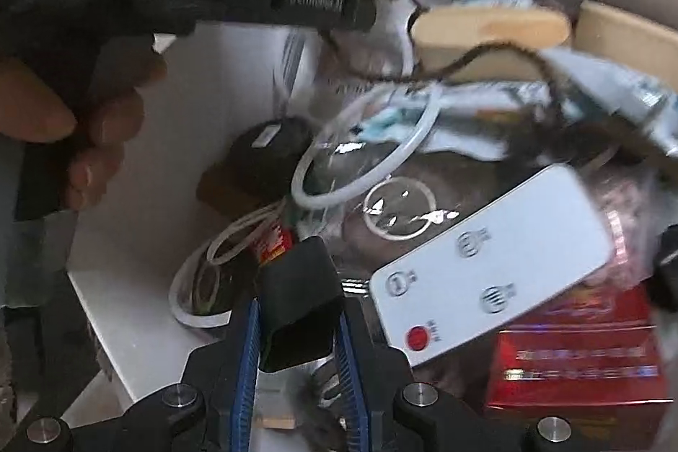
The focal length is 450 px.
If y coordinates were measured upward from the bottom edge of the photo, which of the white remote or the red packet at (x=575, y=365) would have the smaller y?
The red packet
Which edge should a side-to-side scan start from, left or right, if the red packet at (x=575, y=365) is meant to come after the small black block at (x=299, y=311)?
Left
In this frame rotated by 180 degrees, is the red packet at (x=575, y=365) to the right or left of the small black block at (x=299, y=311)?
Left
